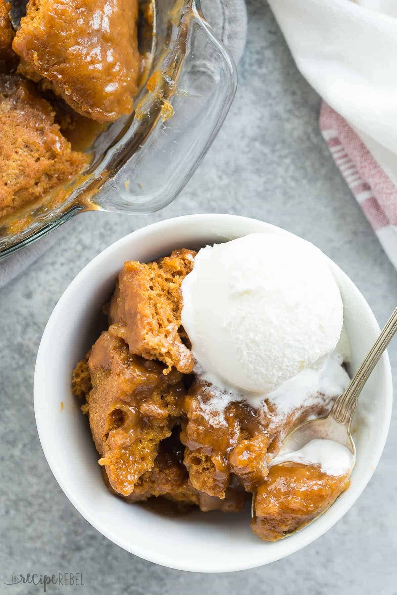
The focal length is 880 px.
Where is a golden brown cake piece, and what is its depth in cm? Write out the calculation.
Location: (130, 410)
Edges: (121, 339), (133, 490)
Apparent size = √((133 - 121)² + (490 - 339)²) = 151 px
Physical size ≈ 5.1 cm
Distance = focal length · physical size / apparent size = 880 · 5.1 / 151 = 29.7 cm
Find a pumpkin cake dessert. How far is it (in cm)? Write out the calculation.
Location: (203, 408)
Edges: (129, 263), (291, 532)
Apparent size = √((291 - 129)² + (532 - 263)²) = 314 px
Physical size ≈ 10.8 cm
Distance = focal length · physical size / apparent size = 880 · 10.8 / 314 = 30.3 cm
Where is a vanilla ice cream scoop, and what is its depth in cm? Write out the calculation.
Location: (260, 310)
Edges: (196, 368), (326, 257)
Apparent size = √((326 - 196)² + (368 - 257)²) = 171 px
Physical size ≈ 5.8 cm
Distance = focal length · physical size / apparent size = 880 · 5.8 / 171 = 29.8 cm
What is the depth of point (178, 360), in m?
0.294
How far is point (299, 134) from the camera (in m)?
0.385
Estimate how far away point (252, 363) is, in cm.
29.7
